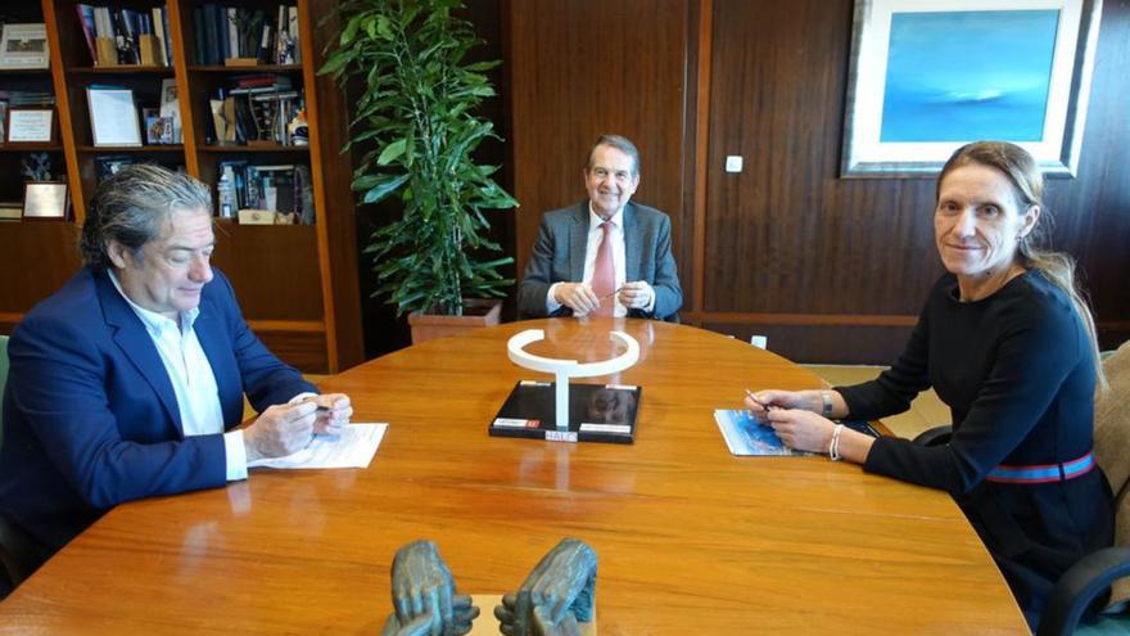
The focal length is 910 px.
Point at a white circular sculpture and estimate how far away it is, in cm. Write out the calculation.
Pixel: (569, 365)
Edges: (511, 361), (638, 359)
Span in the image = sqrt((638 - 511)**2 + (361 - 359)**2) = 127 px
Physical span ~ 25.2 cm
Distance from the camera = focal length * physical span / span in the image = 910 * 25.2 / 127 = 180.6 cm
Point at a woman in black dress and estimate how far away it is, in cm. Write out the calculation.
Pixel: (989, 380)
Edges: (966, 145), (1031, 623)
Span in the image = sqrt((1031 - 966)**2 + (623 - 145)**2) = 482 px
Physical span ~ 92.0 cm
Distance from the camera = focal length * physical span / span in the image = 910 * 92.0 / 482 = 173.7 cm
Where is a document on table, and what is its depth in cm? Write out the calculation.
Pixel: (333, 450)
Edges: (248, 467), (383, 437)
Span in the image = sqrt((383 - 248)**2 + (467 - 437)**2) = 138 px
Physical span ~ 26.5 cm
Distance from the camera = focal length * physical span / span in the image = 910 * 26.5 / 138 = 174.7 cm
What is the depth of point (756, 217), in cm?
434.5
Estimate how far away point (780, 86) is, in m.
4.17
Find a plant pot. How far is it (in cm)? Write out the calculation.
Pixel: (455, 323)
Edges: (412, 330), (501, 309)
Span in the image = sqrt((501 - 412)**2 + (330 - 309)**2) = 91 px
Physical span ~ 36.9 cm
Distance from the camera = focal length * physical span / span in the image = 910 * 36.9 / 91 = 369.0 cm
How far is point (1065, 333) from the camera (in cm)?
165.1
